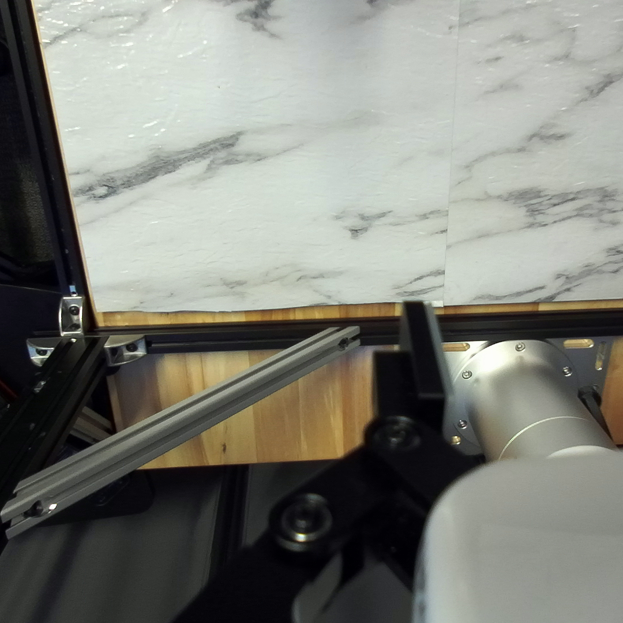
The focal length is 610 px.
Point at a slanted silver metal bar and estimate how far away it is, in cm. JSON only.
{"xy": [109, 459], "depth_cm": 38.2}
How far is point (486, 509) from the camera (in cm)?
7.1
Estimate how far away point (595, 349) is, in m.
0.58
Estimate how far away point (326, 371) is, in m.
0.57
